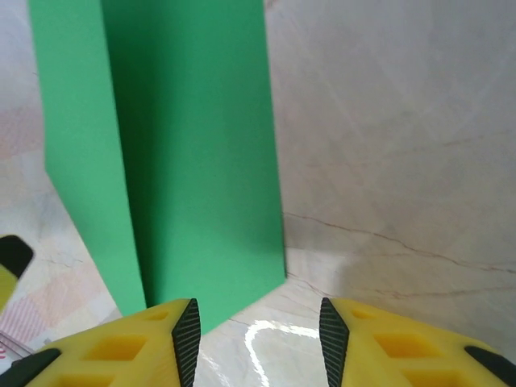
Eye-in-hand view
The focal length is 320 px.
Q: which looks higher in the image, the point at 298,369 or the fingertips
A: In the image, the fingertips appear higher than the point at 298,369.
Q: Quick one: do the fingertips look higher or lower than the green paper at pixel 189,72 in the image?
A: In the image, the fingertips appear lower than the green paper at pixel 189,72.
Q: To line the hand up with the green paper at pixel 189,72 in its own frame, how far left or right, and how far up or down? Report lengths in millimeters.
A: It's 21 mm to the left and 64 mm up in the gripper's frame.
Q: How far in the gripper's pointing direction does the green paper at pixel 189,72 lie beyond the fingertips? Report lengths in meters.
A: That'd be 0.032 m.
